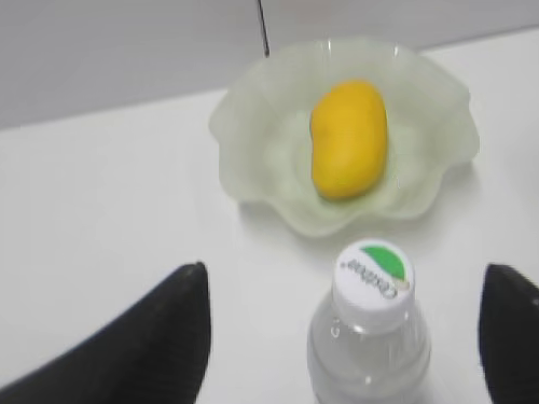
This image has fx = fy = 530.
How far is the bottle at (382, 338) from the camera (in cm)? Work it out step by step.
Physical size: about 5.4 cm
Endpoints: (307, 338), (429, 338)
Apparent size = 429 - 307 = 122 px
Distance from the camera = focal length * physical size / apparent size = 530 * 5.4 / 122 = 23.5 cm
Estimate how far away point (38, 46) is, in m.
0.450
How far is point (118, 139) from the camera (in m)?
0.489
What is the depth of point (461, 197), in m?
0.428
